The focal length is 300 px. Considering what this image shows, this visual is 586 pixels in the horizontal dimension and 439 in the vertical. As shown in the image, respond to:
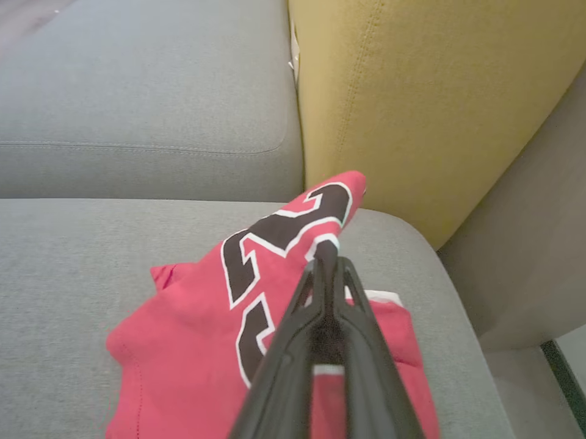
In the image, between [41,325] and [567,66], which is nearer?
[41,325]

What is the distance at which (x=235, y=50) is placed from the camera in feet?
2.406

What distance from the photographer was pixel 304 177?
0.560 meters

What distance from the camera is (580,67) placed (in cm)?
30.9

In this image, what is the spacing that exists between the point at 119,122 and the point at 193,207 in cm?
24.5

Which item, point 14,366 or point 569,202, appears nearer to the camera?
point 14,366

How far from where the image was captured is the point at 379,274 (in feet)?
1.071

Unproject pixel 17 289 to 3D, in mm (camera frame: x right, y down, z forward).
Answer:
(-238, 61, 271)

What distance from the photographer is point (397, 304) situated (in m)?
0.271

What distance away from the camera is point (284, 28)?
0.928 meters

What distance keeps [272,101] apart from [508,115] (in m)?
0.415

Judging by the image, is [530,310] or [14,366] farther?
[530,310]

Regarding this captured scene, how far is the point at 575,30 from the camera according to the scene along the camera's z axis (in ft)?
0.926

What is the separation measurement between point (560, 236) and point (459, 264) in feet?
0.727

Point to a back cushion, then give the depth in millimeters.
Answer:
[422,110], 347 millimeters

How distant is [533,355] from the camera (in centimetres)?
67.0

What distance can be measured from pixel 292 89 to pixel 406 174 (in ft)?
1.251

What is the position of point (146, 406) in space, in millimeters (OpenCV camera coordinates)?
(-102, 130, 207)
